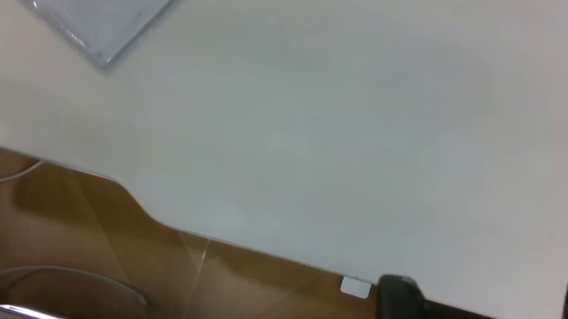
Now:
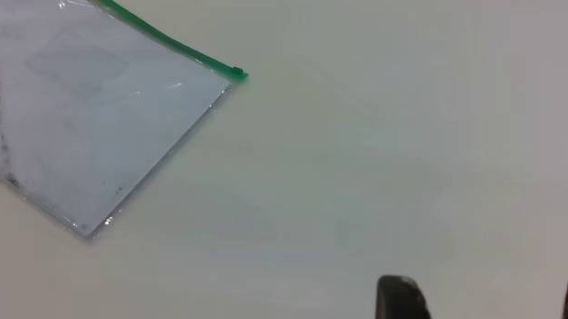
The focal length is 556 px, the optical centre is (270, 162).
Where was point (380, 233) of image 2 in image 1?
[425, 101]
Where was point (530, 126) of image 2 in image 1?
out of view
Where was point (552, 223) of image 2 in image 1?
out of view
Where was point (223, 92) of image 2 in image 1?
out of view
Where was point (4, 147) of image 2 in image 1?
out of view
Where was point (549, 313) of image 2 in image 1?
out of view
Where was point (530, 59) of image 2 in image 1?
out of view
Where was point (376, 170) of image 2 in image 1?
[436, 26]
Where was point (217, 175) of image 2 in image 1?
[251, 10]
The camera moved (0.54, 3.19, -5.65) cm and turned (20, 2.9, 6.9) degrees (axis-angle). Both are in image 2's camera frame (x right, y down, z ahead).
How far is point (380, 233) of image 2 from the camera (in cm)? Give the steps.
Match in image 1: (425, 101)
Lens distortion: small
Corrected for the turn = (425, 101) rotated by (-20, -2.9, -6.9) degrees = (401, 280)
Parallax in y = 280 - 233 = 47 px
Pixels from centre = 280 - 162 = 118 px
Depth = (focal length * move down - pixels from centre * move ahead) / parallax = (556 * 3.19 - 118 * (-5.65)) / 47 = (1773.64 - (-666.7)) / 47 = 2440.34 / 47 = 51.9 cm
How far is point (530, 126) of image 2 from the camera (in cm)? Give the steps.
Match in image 1: out of view, so can't triangulate
Estimated depth ~ 57.1 cm
